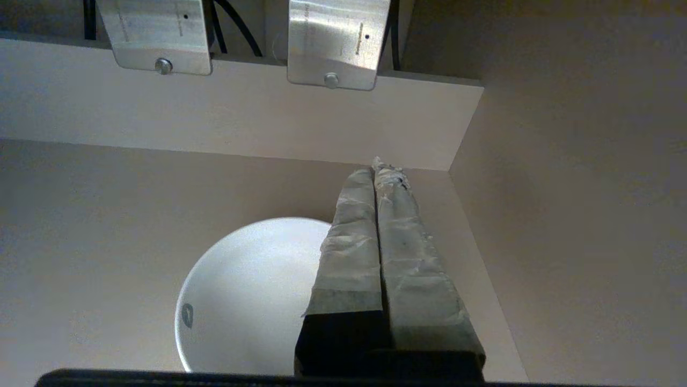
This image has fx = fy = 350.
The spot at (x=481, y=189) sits 0.315 metres from the camera.
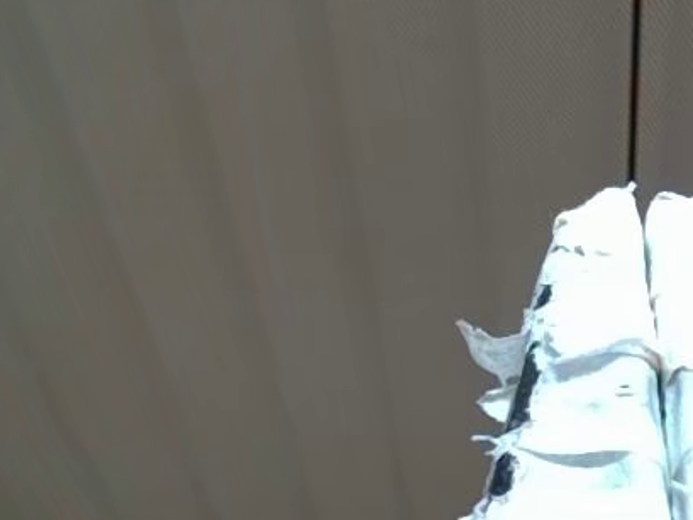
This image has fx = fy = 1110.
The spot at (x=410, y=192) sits 0.394 metres from the camera.
